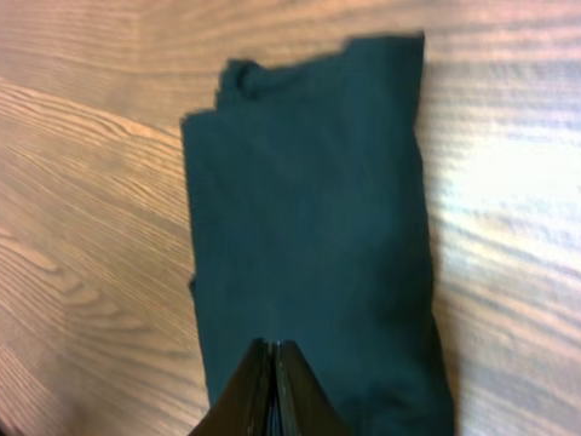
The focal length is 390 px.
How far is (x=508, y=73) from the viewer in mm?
218

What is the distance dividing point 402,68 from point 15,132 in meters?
0.432

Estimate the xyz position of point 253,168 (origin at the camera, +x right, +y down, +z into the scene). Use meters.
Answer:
(-0.025, -0.033, 0.267)

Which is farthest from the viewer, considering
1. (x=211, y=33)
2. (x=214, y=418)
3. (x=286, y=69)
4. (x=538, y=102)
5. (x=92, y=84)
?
(x=92, y=84)

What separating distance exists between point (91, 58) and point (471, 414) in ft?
1.403

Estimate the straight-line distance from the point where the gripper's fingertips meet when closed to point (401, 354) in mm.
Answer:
143

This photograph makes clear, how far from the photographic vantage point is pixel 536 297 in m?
0.208

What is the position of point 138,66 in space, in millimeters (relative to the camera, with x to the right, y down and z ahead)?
(-137, -137, 346)

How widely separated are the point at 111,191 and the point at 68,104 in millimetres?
118

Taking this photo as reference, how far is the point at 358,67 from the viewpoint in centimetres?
22.4

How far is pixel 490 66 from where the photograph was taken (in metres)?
0.222

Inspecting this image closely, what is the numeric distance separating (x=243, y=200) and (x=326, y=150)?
0.227ft

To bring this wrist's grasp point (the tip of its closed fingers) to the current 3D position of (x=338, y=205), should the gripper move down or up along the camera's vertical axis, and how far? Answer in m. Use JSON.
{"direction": "up", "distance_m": 0.042}

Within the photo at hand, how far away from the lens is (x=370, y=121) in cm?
22.4

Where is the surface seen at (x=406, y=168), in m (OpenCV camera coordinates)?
(0.064, -0.027, 0.221)

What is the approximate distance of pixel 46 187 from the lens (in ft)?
1.311

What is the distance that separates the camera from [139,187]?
33.8 cm

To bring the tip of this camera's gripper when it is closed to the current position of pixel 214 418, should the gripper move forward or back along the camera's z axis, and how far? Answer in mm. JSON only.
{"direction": "back", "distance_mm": 38}

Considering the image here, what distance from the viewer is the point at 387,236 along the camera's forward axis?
0.217 metres

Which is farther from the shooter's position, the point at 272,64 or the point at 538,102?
the point at 272,64

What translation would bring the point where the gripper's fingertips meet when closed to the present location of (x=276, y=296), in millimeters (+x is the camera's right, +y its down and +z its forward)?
(-5, 16, 161)

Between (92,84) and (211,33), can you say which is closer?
(211,33)

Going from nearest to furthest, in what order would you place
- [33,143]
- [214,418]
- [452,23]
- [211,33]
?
[214,418]
[452,23]
[211,33]
[33,143]

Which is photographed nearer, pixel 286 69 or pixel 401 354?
pixel 401 354

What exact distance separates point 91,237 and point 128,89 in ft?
0.472

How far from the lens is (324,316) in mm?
235

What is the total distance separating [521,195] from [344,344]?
0.126 metres
